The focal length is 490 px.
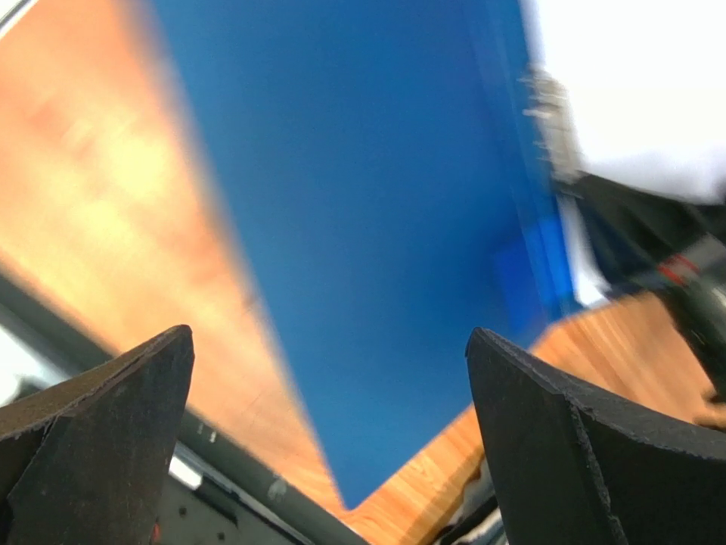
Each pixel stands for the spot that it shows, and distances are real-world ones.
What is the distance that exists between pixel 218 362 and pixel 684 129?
0.424 m

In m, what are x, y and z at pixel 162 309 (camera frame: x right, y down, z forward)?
(-0.142, 0.026, 0.336)

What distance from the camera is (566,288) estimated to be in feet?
1.396

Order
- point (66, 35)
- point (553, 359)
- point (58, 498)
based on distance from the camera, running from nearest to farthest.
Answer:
1. point (58, 498)
2. point (66, 35)
3. point (553, 359)

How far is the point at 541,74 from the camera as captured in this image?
37.3 cm

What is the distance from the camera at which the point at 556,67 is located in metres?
0.376

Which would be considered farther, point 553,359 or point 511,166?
point 553,359

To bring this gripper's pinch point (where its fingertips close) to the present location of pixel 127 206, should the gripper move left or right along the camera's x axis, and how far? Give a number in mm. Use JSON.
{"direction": "left", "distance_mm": 145}

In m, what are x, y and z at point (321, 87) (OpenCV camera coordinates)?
(-0.028, -0.123, 0.325)

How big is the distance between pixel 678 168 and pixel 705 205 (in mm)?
83

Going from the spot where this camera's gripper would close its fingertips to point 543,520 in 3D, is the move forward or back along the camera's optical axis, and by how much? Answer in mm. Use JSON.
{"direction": "back", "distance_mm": 52}

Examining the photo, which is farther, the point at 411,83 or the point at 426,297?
the point at 426,297

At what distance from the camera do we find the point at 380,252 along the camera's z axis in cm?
35.7

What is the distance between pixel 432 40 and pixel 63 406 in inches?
13.18

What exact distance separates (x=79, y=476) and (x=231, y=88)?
0.278 m

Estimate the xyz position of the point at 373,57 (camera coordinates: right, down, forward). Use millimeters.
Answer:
(6, -145, 332)

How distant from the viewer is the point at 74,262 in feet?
1.023

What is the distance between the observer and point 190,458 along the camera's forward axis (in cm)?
37.5

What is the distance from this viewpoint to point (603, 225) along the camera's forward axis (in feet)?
1.196

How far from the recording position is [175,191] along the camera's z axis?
0.320 metres

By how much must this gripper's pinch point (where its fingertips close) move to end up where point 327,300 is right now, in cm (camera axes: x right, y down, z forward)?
(-1.6, 0.0, 20.0)

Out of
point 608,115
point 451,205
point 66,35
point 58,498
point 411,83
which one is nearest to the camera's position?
point 58,498

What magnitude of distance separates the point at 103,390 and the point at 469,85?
0.335 m

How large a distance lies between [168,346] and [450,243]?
0.930ft

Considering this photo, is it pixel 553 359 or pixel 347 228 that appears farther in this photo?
pixel 553 359

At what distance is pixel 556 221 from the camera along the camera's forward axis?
16.02 inches

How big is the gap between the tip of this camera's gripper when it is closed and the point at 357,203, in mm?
208
